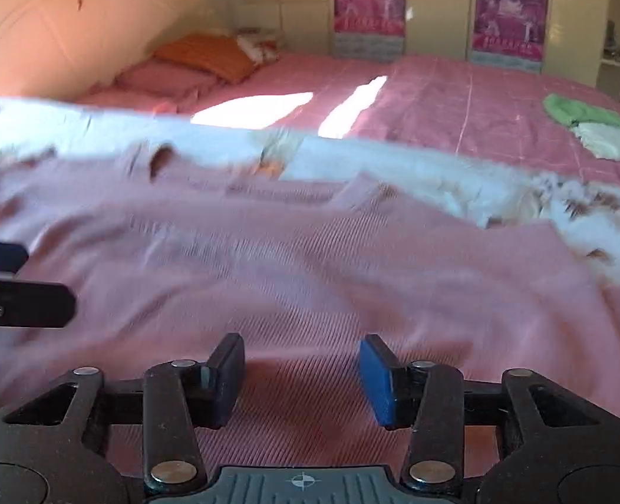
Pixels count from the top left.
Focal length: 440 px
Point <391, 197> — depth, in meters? The camera is 0.272 meters from point <391, 197>.
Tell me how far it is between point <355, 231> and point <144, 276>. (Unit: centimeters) 12.0 centimeters or so.
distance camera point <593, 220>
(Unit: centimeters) Point <593, 220> sits about 25.1 centimeters away.
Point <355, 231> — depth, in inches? The depth is 9.8 inches.
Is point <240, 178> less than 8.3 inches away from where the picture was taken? no
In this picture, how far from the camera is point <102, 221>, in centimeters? I'd say 26.6 centimeters.
